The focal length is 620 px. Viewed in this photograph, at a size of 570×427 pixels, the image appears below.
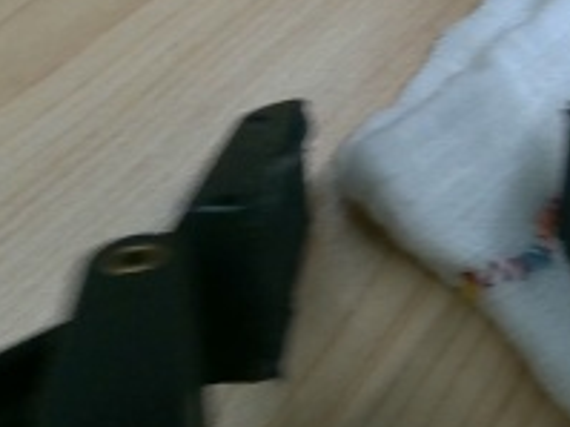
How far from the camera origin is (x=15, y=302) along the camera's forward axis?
110mm

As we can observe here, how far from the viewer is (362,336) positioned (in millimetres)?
102

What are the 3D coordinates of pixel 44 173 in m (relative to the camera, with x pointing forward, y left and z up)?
(0.117, 0.041, 0.007)

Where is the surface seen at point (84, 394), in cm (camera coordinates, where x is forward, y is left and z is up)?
(5.8, 1.7, -1.5)

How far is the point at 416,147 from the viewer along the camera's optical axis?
92mm

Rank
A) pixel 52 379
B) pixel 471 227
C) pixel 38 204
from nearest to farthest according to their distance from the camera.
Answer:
pixel 52 379, pixel 471 227, pixel 38 204

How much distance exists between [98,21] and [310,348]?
2.99 inches

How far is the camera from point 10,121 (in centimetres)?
12.1

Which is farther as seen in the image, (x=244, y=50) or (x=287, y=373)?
(x=244, y=50)

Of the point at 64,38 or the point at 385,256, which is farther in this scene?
the point at 64,38

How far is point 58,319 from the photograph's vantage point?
108 mm

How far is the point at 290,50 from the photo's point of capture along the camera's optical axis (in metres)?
0.12

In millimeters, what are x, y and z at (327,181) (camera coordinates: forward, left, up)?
(112, -8, 6)

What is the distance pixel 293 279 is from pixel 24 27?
0.259 feet

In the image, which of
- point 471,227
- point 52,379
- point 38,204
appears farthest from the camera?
point 38,204

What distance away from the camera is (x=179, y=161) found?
0.379ft

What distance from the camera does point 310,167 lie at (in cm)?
11.3

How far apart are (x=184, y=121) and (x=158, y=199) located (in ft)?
0.05

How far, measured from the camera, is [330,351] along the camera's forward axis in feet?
0.33

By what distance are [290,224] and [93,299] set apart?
2.8 centimetres

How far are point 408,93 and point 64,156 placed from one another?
0.06 metres

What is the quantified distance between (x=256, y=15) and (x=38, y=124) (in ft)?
0.15

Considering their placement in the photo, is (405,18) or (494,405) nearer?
(494,405)
